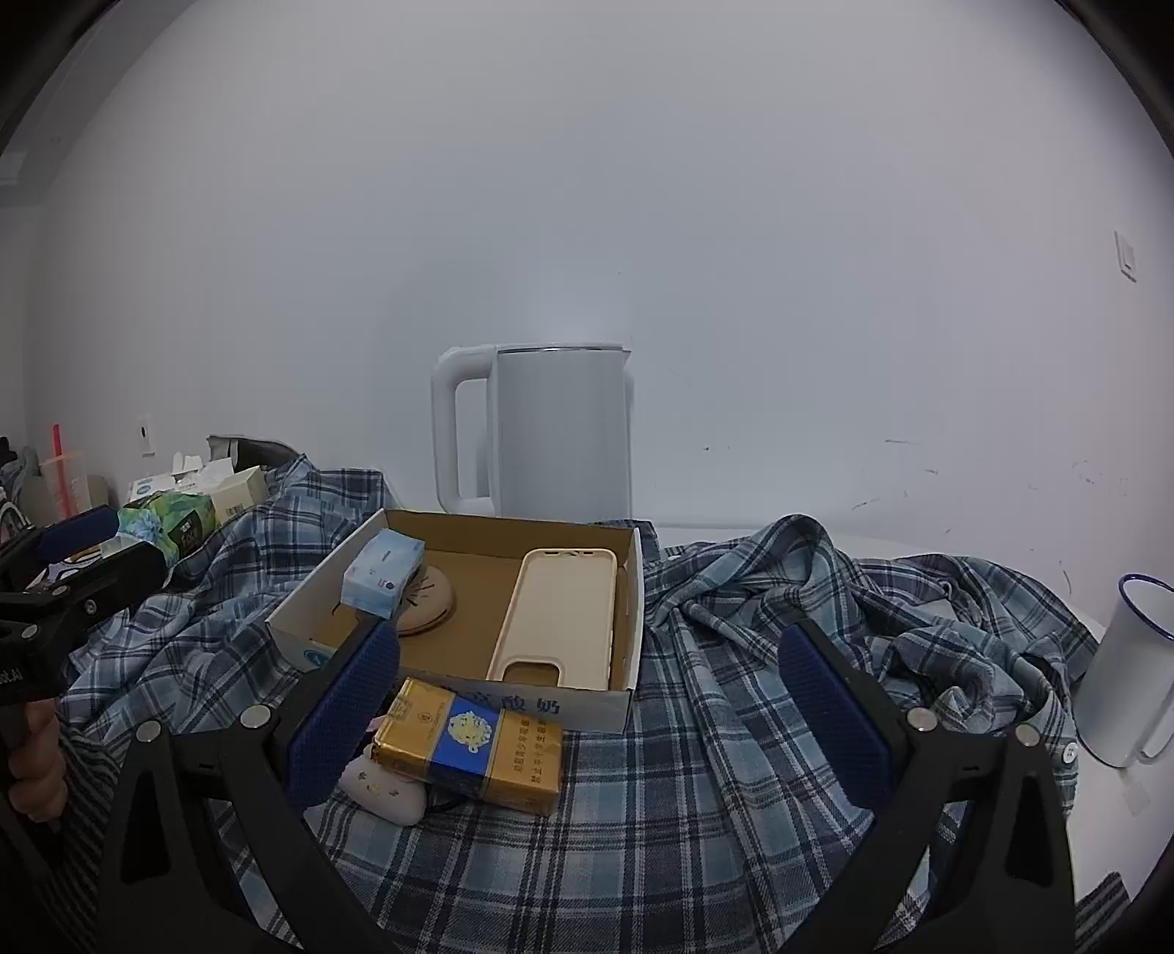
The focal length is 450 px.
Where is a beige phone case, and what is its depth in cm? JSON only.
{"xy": [556, 624], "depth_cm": 29.4}
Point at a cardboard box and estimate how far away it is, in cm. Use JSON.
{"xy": [438, 737], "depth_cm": 17.5}
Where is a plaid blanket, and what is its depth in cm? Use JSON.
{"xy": [698, 829], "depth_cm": 15.9}
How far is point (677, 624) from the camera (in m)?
0.30
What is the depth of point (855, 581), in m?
0.30
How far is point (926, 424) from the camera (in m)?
0.45
